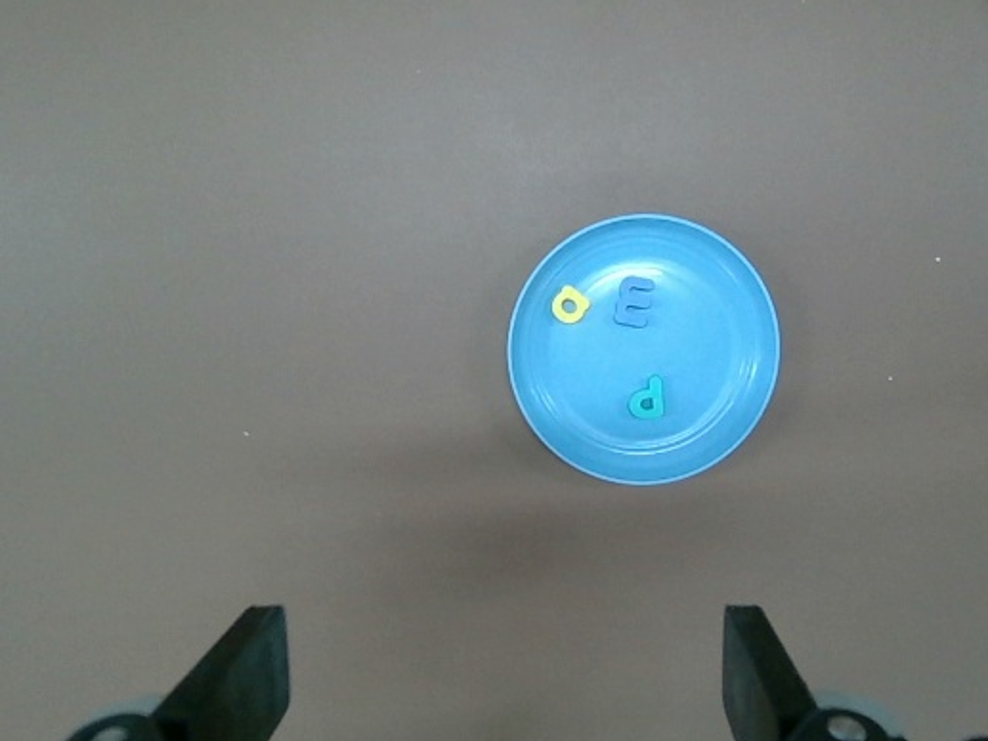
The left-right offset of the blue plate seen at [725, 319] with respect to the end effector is 13.6 cm right.
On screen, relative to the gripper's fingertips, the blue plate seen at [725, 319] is higher.
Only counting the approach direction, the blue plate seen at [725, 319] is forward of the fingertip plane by 39.2 cm.
